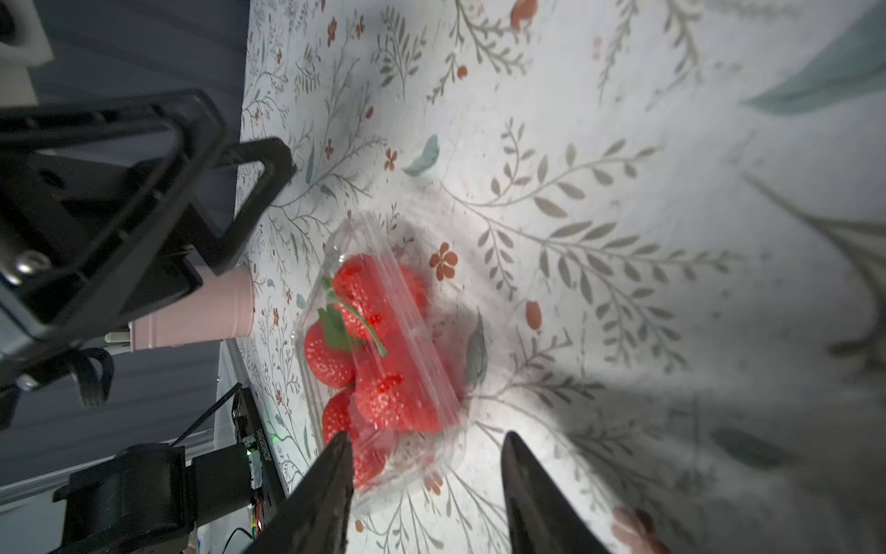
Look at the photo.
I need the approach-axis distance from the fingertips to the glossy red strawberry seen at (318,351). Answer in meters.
0.055 m.
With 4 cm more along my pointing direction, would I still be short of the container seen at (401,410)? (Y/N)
N.
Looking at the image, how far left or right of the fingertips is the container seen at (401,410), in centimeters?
Left: 1.1 cm.
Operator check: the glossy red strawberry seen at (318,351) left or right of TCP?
Left.
